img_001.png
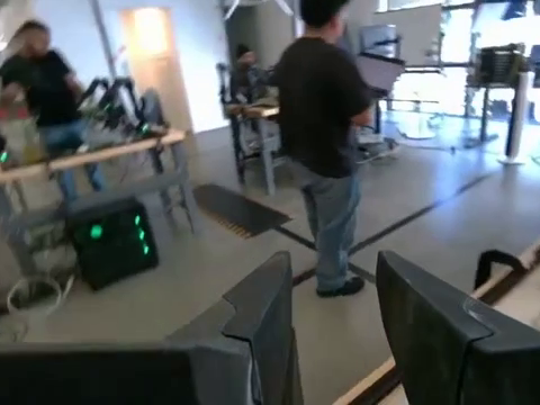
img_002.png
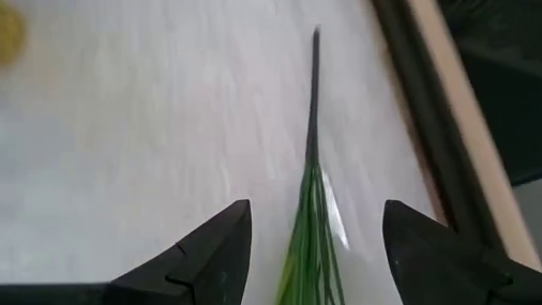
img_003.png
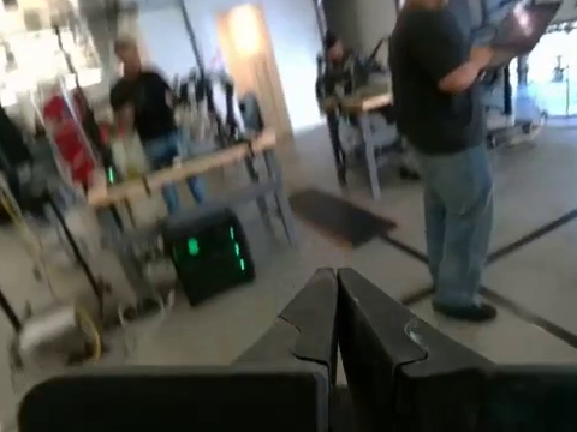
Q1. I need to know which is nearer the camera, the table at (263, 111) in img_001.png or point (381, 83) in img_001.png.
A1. Point (381, 83) in img_001.png

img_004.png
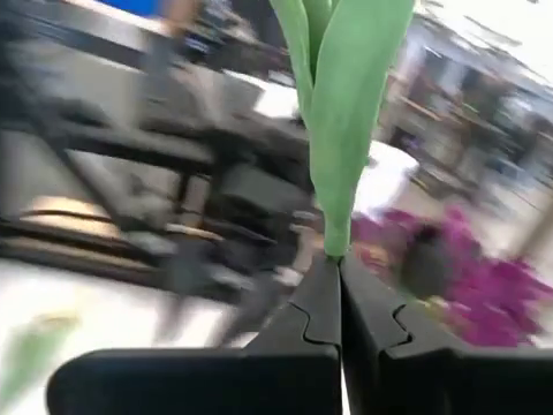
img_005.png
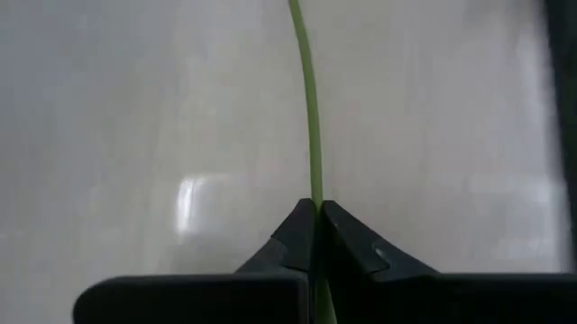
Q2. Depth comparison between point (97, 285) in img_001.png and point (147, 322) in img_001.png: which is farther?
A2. Point (97, 285) in img_001.png

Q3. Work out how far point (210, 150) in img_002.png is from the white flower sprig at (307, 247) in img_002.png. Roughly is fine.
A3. Roughly 0.1 metres

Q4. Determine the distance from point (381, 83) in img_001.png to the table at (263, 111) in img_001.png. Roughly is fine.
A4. Roughly 1.7 metres

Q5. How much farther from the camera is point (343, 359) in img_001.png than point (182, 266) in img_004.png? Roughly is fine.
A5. 1.4 metres

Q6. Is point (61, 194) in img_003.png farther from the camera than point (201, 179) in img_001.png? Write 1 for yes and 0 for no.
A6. 0

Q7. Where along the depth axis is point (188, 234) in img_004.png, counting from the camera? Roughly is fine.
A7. Roughly 0.3 metres

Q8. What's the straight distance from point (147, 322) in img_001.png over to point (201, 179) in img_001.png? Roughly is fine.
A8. Roughly 2.6 metres

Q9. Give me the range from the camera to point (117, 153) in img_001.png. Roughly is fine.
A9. Roughly 2.6 metres

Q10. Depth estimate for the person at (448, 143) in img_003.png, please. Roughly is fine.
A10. Roughly 1.4 metres

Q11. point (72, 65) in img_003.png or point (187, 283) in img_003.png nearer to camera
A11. Point (187, 283) in img_003.png

